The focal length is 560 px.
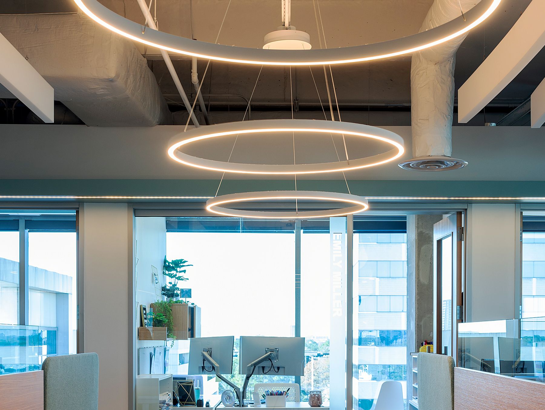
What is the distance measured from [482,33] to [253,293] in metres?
3.59

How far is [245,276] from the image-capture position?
21.1ft

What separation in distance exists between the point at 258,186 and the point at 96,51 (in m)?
2.51

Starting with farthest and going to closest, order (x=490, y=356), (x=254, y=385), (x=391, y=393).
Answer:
1. (x=391, y=393)
2. (x=254, y=385)
3. (x=490, y=356)

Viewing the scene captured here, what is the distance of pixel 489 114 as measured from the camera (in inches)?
276

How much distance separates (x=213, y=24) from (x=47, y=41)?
131 cm

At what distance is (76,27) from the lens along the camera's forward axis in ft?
13.2

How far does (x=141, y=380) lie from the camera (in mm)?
6109

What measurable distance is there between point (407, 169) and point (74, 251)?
5643 millimetres

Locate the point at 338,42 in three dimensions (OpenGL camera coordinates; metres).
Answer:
(0.55, 1.35, -4.66)

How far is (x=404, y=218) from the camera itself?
32.8 feet

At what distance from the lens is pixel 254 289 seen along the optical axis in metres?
6.43

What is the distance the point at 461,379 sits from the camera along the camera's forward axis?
3.52 metres

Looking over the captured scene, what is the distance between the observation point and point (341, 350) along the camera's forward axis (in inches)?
247

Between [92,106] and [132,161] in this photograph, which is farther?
[132,161]

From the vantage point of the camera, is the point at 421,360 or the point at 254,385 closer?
the point at 421,360

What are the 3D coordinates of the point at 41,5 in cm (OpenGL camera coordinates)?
(-206, 178, -499)

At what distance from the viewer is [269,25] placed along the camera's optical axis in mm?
4621

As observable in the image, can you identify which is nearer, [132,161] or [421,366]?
[421,366]

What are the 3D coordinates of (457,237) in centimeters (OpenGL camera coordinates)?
(215, -38, -647)

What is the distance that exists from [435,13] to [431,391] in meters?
2.68

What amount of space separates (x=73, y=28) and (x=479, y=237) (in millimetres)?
4685

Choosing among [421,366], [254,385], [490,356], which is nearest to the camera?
[490,356]
